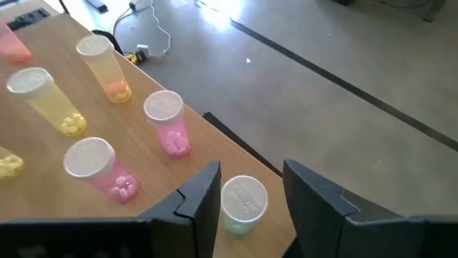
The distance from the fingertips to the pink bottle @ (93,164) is 10 centimetres.
